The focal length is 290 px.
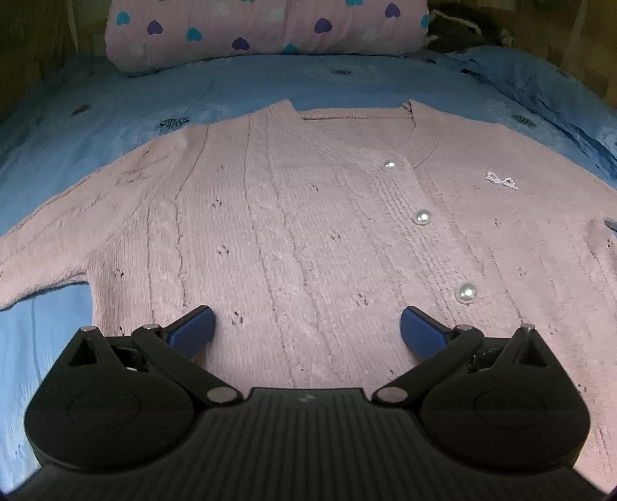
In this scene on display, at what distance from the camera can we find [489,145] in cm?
27.8

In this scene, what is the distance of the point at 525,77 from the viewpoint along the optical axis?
48.7 centimetres

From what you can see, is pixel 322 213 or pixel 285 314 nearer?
pixel 285 314

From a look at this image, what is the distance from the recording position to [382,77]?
494 millimetres

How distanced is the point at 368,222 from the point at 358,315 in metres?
0.071

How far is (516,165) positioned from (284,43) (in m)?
0.571

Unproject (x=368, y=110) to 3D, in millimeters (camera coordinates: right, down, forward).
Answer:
(75, -165, 329)

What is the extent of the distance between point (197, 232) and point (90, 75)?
1.237m

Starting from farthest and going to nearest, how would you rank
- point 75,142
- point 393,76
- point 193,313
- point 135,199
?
point 393,76, point 75,142, point 135,199, point 193,313

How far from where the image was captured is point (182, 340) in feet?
0.335

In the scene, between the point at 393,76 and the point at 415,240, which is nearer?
the point at 415,240

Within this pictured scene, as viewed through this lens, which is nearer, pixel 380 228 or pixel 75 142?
pixel 380 228

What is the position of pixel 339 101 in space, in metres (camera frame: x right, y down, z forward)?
(0.043, -0.196, 0.365)

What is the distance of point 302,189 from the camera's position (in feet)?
0.710

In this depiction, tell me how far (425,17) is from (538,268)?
0.710 m

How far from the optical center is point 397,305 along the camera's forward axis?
15.0cm

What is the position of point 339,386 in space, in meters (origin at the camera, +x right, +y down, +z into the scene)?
(0.014, 0.065, 0.119)

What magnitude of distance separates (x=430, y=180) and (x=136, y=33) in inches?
29.08

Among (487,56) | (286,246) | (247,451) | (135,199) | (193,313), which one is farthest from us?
(487,56)

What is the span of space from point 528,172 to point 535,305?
0.187 m

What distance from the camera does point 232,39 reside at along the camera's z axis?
1.753 feet

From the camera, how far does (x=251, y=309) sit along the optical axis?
0.492ft

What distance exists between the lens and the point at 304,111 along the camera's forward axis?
319mm
